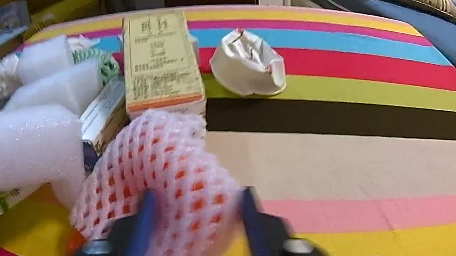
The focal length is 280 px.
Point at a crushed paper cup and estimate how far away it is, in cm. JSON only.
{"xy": [248, 68], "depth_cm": 22.4}
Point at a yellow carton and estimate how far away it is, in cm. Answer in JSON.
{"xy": [159, 63], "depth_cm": 18.7}
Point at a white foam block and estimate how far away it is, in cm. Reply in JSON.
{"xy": [8, 147], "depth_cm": 12.1}
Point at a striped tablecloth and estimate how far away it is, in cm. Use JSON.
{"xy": [376, 157], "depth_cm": 17.7}
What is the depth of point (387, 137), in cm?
18.9
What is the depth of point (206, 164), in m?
0.12
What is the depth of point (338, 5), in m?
1.21
